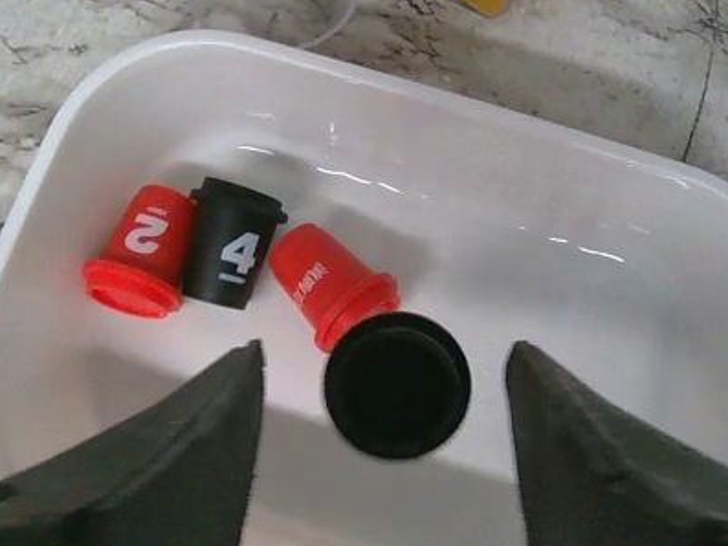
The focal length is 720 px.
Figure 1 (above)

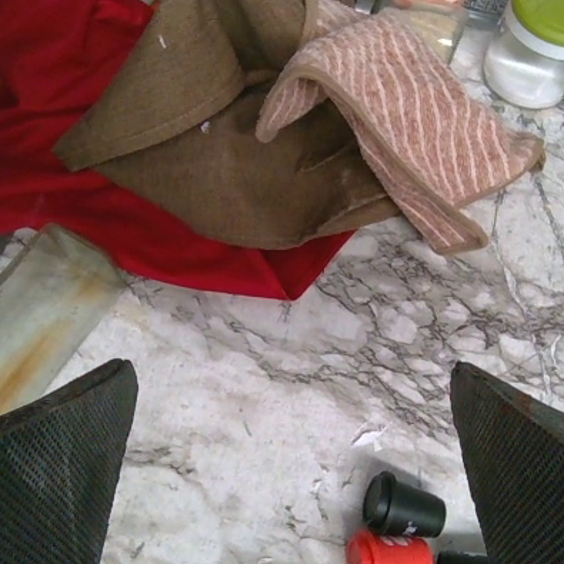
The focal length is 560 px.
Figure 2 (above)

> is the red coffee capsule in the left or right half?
right
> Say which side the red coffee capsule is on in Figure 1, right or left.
left
